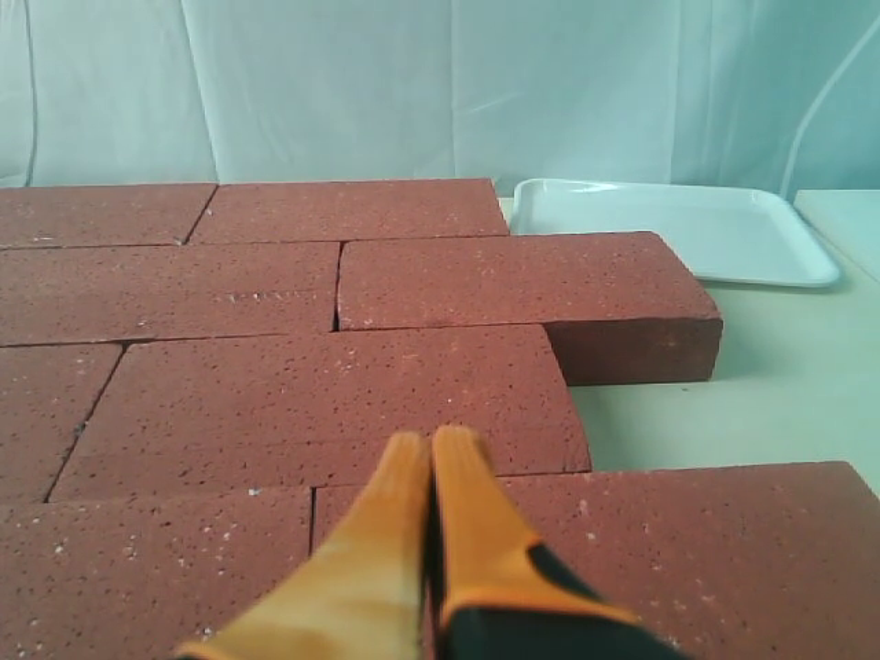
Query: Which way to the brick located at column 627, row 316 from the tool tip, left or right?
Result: right
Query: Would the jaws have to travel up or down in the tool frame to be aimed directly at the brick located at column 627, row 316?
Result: down
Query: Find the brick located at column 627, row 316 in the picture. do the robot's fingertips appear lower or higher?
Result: lower
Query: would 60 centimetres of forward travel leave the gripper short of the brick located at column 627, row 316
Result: no
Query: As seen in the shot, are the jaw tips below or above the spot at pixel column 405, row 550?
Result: above
